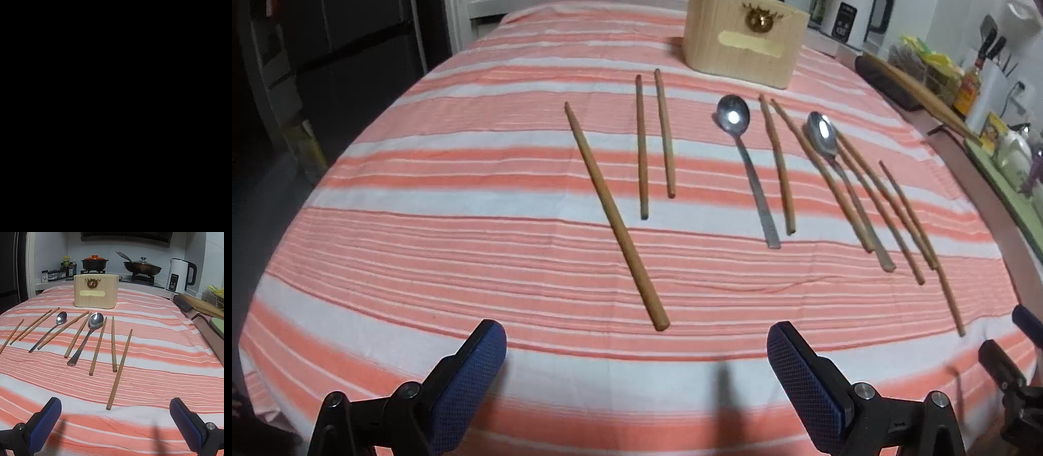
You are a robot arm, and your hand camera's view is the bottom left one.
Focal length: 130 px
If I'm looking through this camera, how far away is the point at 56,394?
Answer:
About 15.6cm.
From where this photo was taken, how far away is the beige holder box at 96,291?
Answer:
The beige holder box at 96,291 sits about 42.9cm away.
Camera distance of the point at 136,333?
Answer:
Around 31.1cm.
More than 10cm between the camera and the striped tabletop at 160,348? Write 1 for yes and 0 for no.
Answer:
1
